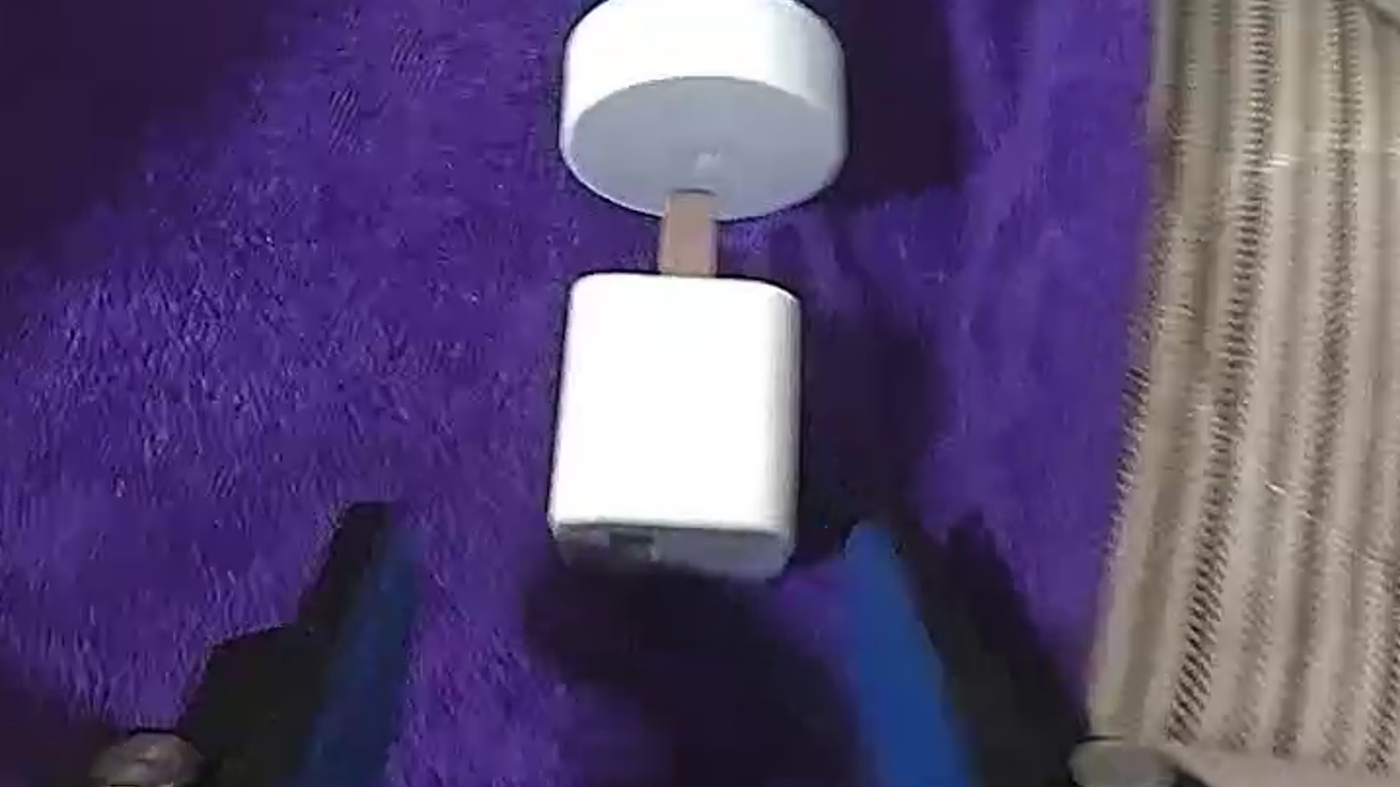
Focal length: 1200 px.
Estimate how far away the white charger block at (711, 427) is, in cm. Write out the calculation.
Actual span: about 2.6 cm
Edge pixels: (559, 416), (796, 434)
Apparent span = sqrt((796 - 559)^2 + (434 - 416)^2) = 238 px
Depth = focal length * actual span / apparent span = 1200 * 2.6 / 238 = 13.1 cm
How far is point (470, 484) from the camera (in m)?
0.149
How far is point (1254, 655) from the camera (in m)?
0.139
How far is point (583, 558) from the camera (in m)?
0.139
